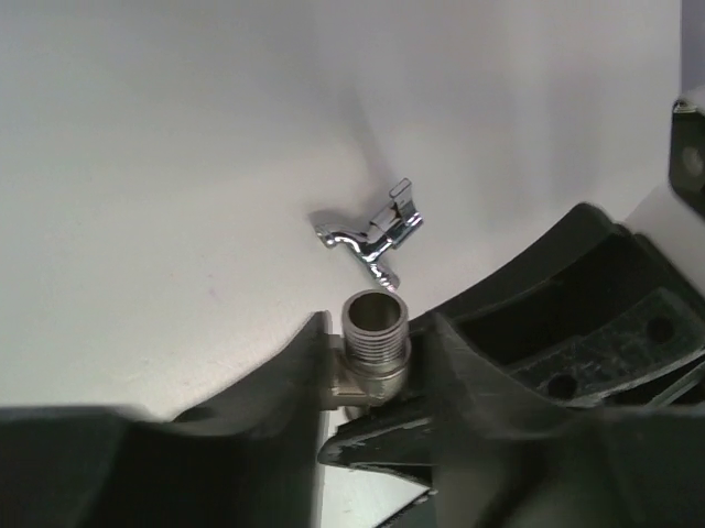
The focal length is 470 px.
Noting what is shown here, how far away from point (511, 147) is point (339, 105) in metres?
0.17

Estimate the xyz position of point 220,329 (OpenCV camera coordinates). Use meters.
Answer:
(-0.086, 0.043, 0.316)

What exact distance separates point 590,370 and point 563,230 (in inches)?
2.19

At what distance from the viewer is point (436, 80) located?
362mm

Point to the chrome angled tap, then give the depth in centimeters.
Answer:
(371, 231), 34.4 centimeters

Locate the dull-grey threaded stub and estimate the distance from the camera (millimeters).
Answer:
[375,342], 135 millimeters

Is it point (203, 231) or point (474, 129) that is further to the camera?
point (474, 129)

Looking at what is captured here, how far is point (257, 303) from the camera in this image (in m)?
0.33

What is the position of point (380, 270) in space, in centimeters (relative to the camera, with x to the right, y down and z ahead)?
(2.2, 0.5, 35.5)

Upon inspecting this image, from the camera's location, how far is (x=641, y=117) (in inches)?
19.74

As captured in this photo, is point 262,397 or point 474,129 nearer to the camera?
point 262,397

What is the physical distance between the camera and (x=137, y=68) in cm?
26.6

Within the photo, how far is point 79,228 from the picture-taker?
26.8 cm

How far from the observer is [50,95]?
25.1 cm

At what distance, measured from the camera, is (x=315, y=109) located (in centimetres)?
31.9

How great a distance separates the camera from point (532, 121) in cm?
42.0

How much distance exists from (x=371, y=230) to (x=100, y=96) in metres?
0.18

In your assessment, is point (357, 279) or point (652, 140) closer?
point (357, 279)

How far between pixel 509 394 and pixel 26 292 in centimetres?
26.9
